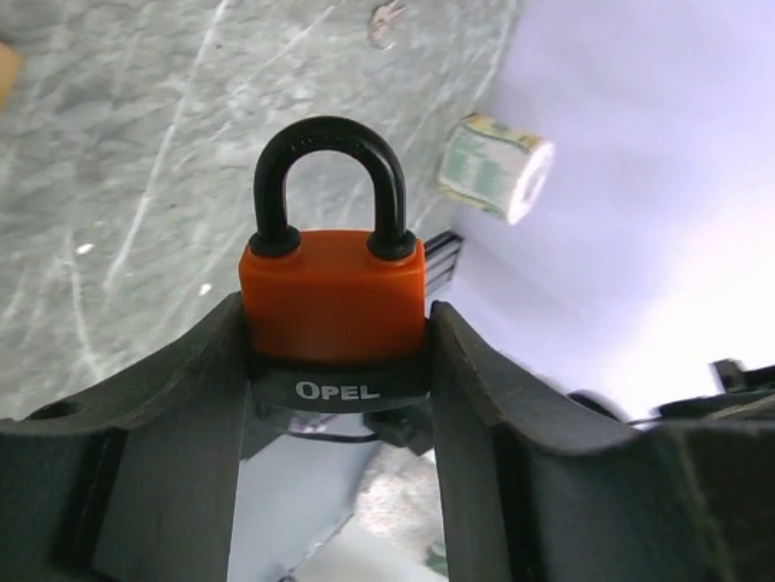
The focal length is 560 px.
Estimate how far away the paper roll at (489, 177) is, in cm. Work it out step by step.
Real size ≈ 9.0 cm
Edges: (476, 207), (510, 130)
Size in pixels = sqrt((510 - 476)^2 + (207 - 130)^2) = 84 px
Depth = focal length * real size / size in pixels = 560 * 9.0 / 84 = 60.0 cm
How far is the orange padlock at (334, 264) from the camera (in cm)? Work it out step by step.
Real size ≈ 4.0 cm
Edges: (239, 268), (423, 261)
Size in pixels = sqrt((423 - 239)^2 + (268 - 261)^2) = 184 px
Depth = focal length * real size / size in pixels = 560 * 4.0 / 184 = 12.2 cm
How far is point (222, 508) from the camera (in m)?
0.10
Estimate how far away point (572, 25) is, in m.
0.64
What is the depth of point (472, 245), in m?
0.80
